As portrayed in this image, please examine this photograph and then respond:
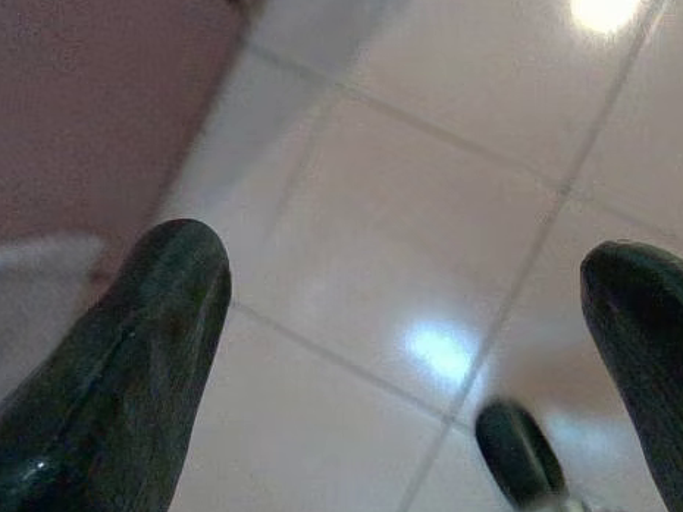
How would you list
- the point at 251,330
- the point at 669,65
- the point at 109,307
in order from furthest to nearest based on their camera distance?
the point at 251,330, the point at 669,65, the point at 109,307

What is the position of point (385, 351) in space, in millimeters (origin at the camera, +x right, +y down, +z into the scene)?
(51, 111, 691)

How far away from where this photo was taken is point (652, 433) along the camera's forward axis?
0.265ft

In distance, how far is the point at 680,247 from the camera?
2.019 feet

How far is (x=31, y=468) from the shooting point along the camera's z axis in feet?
0.188

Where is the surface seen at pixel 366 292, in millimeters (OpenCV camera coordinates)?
(29, 43, 696)

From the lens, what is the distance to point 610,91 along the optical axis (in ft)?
2.063

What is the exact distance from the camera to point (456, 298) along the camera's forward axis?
0.668 meters

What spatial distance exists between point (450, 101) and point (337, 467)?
447mm

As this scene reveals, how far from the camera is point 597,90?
632mm

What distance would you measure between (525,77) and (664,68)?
14.7 cm

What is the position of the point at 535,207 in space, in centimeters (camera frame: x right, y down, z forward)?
(21.5, -5.4, 64.7)

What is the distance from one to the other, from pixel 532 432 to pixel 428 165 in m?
0.319

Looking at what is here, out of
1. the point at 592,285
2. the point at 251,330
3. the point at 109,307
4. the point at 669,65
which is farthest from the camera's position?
the point at 251,330

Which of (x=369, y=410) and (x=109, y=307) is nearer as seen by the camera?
(x=109, y=307)

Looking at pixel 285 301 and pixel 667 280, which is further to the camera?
pixel 285 301

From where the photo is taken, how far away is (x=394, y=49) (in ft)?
2.248

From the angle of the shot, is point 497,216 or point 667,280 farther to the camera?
point 497,216

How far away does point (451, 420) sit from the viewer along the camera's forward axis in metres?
0.672

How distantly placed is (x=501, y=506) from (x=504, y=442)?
0.079m

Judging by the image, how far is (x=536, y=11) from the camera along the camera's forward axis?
2.119 ft

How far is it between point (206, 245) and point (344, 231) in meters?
0.607

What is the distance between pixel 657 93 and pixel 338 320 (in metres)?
0.435
